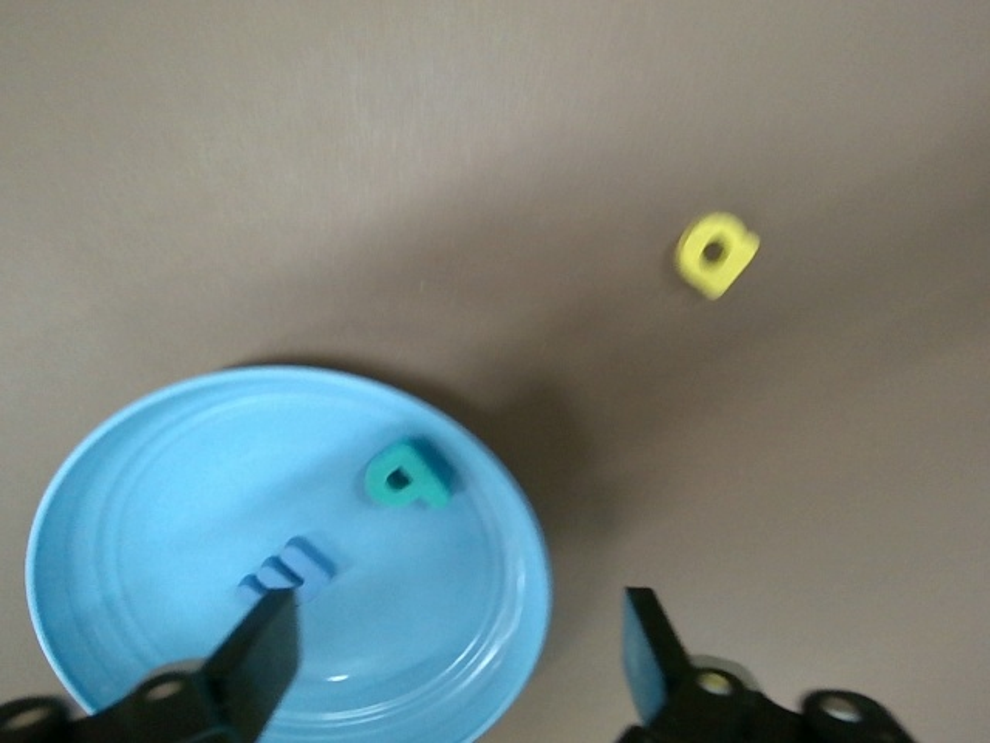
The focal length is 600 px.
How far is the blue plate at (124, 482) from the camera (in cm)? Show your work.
Real size ≈ 19.1 cm
Edge pixels: (27, 554), (546, 554)
Apparent size = 546 − 27 = 519 px
Depth = focal length × real size / apparent size = 600 × 19.1 / 519 = 22.1 cm
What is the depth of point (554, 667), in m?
0.282
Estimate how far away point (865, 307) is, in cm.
23.9
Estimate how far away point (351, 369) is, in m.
0.232
